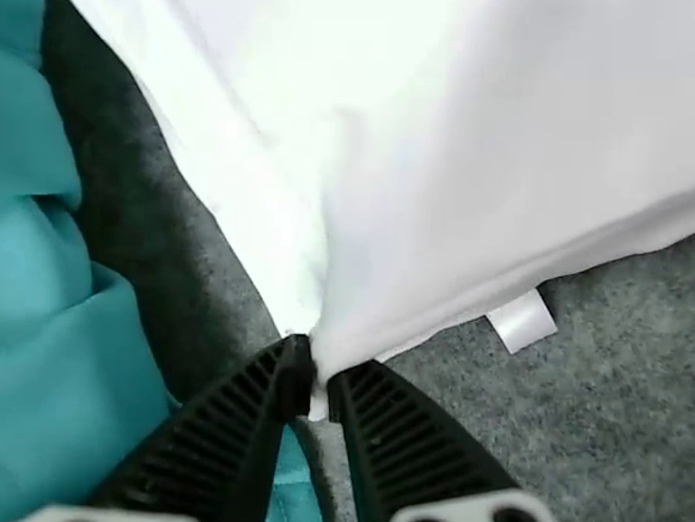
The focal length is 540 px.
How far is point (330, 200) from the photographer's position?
0.141 m

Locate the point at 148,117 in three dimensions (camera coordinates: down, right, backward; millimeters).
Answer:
(-42, -58, -158)

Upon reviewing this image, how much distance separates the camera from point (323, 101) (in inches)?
5.66

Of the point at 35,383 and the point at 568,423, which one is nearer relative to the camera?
the point at 35,383

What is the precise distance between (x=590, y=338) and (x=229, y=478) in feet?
0.338

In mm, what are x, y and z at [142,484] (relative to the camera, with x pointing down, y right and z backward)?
(34, -32, -83)

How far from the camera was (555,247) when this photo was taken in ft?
0.443

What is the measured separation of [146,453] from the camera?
0.292ft

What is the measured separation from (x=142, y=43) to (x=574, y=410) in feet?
0.501

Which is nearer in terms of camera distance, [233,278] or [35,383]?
[35,383]

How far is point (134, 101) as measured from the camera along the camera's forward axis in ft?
0.516

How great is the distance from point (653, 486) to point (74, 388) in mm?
152

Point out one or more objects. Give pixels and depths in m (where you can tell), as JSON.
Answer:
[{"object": "teal shirt", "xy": [40, 283], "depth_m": 0.125}, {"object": "white shirt", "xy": [470, 162]}]

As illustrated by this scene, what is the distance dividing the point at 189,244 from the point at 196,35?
2.29 inches

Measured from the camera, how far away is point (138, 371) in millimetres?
142

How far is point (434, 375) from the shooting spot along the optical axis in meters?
0.156

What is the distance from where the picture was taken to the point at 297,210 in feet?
0.476
